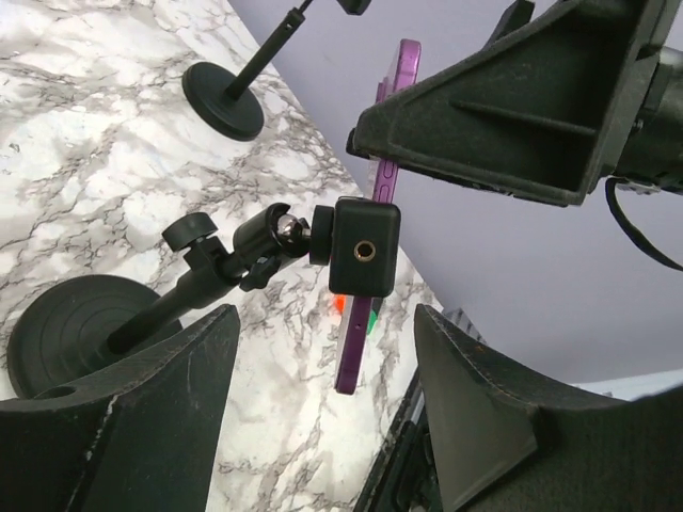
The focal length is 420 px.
* **sensor-to-spot at [291, 124] distance:** 0.647 m.
* **the spot at [298, 230] depth from viewpoint:** 0.183 m.
* **estimated depth of the spot at [115, 88]:** 0.417 m.
* **d(the spot at [188, 234], the spot at [298, 230]):** 0.059 m.
* **far object the spot at [307, 83] vs the spot at [92, 304]:** The spot at [307, 83].
